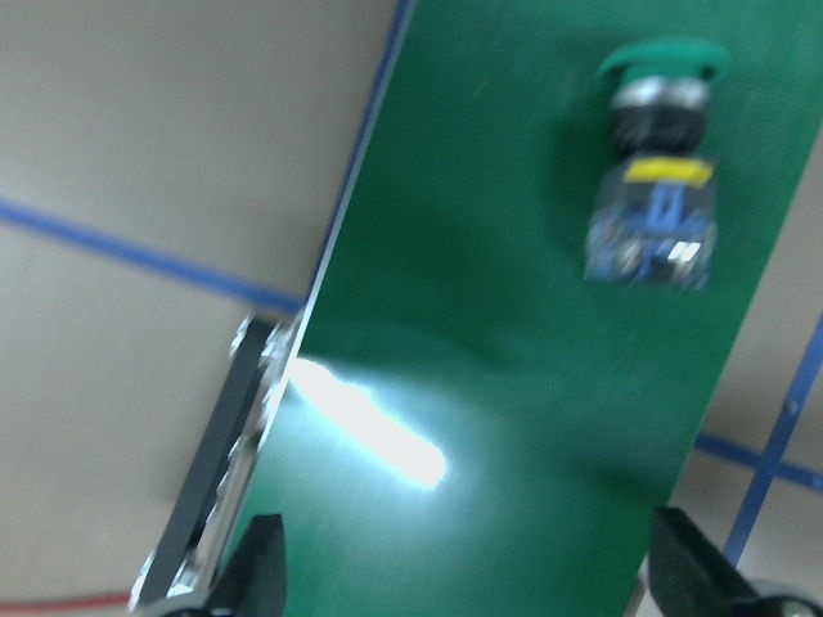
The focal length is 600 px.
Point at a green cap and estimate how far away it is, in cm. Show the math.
Position in the image: (696, 58)
Endpoints: (601, 64), (730, 57)
Size in the image = √((730 − 601)² + (64 − 57)²) = 129 px
Physical size ≈ 4.3 cm
Distance = focal length × physical size ÷ size in the image = 600 × 4.3 ÷ 129 = 20.0 cm
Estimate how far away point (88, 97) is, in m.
0.278
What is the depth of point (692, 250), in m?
0.190
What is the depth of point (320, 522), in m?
0.218
